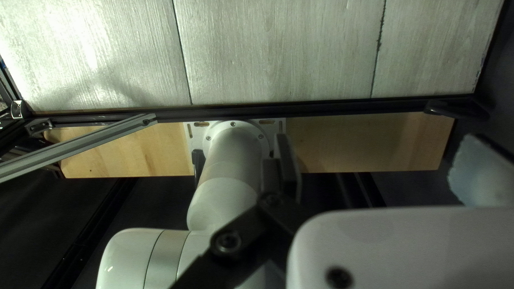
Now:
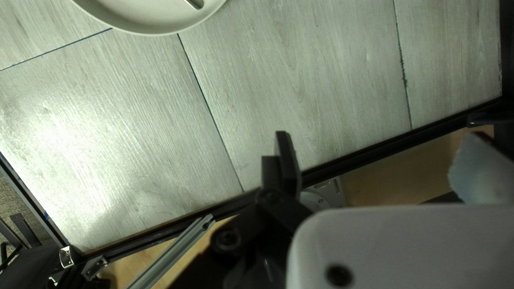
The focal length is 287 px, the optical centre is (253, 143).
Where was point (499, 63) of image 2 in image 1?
[483, 57]
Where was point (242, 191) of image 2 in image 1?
[191, 103]
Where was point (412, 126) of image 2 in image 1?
[372, 94]
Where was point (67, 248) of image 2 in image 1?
[20, 102]
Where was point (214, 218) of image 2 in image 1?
[156, 119]
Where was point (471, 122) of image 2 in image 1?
[431, 108]
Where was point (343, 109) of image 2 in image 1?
[308, 53]
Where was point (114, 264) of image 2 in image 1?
[60, 131]
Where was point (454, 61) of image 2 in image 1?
[436, 39]
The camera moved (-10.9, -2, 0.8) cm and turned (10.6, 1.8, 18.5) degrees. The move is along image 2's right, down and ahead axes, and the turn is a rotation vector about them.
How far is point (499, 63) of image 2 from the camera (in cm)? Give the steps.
Match in image 1: (483, 57)
Lens distortion: small
Without the rotation = (483, 57) rotated by (-10.6, -1.8, -18.5) degrees = (429, 52)
Shift in x = 429 - 499 = -70 px
Pixels from centre = 429 - 253 = 176 px
Depth = (focal length * move right - pixels from centre * move ahead) / shift = (287 * (-10.9) - 176 * 0.8) / (-70) = (-3128.3 - 140.8) / (-70) = -3269.1 / (-70) = 46.7 cm
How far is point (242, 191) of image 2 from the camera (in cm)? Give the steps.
Match in image 1: (191, 103)
Lens distortion: small
Without the rotation = (191, 103) rotated by (-10.6, -1.8, -18.5) degrees = (181, 179)
Shift in x = 181 - 242 = -61 px
Pixels from centre = 181 - 253 = -72 px
Depth = (focal length * move right - pixels from centre * move ahead) / shift = (287 * (-10.9) - (-72) * 0.8) / (-61) = (-3128.3 - (-57.6)) / (-61) = -3070.7 / (-61) = 50.3 cm
